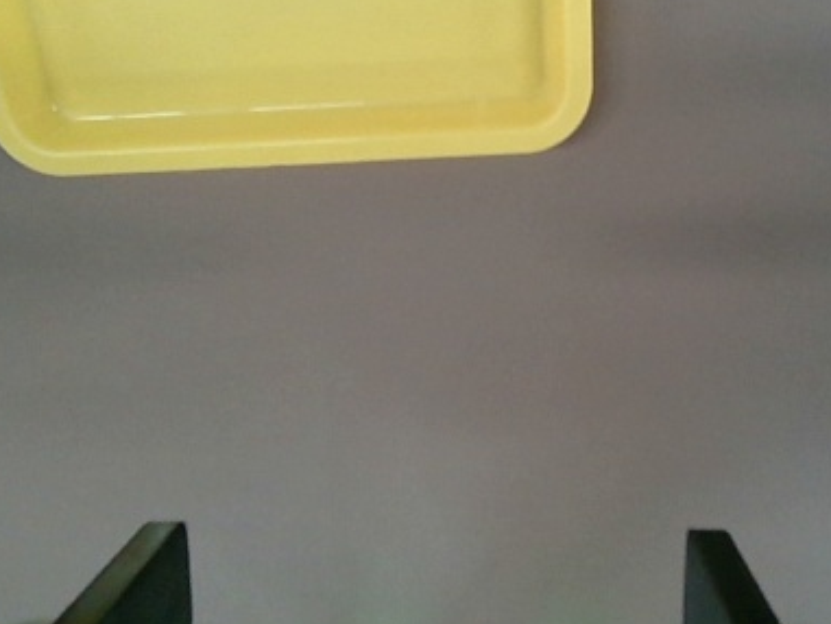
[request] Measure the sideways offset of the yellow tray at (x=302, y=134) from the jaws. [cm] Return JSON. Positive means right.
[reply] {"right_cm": -9.7}
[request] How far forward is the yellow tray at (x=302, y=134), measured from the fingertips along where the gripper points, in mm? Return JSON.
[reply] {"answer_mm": 320}
